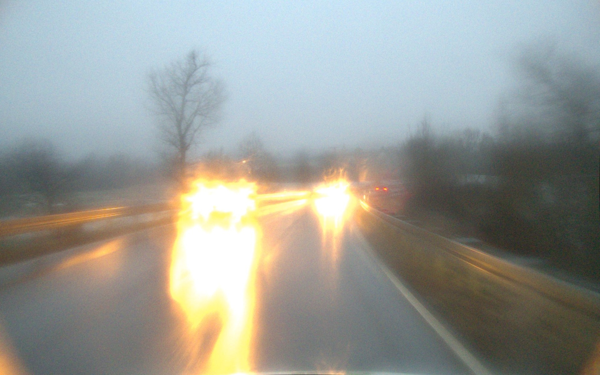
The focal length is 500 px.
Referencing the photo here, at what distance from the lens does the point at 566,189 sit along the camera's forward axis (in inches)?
448

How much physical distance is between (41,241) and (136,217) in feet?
19.5

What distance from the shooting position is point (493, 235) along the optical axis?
14.8 metres

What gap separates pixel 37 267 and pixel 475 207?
44.9 ft

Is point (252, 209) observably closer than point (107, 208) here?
No

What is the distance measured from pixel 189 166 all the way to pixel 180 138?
140 inches

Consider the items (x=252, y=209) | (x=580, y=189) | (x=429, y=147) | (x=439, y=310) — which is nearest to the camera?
(x=439, y=310)

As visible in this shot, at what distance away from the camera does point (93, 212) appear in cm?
1356

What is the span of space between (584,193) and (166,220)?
1559cm

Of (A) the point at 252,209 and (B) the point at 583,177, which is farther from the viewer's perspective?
(A) the point at 252,209

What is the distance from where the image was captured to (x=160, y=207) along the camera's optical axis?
19.0 meters

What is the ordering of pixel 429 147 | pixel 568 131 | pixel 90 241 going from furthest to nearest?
pixel 429 147, pixel 90 241, pixel 568 131

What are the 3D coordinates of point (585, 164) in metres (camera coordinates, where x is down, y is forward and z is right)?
(-0.40, 10.42, 5.79)

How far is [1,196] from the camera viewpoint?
20.8 metres

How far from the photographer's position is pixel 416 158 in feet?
130

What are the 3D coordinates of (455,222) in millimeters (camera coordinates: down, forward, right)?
(2121, 29080, 8662)

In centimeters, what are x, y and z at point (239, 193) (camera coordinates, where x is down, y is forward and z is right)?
(35, 1961, -254)

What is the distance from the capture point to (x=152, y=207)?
18251 millimetres

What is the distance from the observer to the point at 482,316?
6303mm

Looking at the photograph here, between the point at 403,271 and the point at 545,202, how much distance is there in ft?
16.3

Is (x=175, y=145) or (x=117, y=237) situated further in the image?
(x=175, y=145)

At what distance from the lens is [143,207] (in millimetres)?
17140

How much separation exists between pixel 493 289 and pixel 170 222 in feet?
50.6
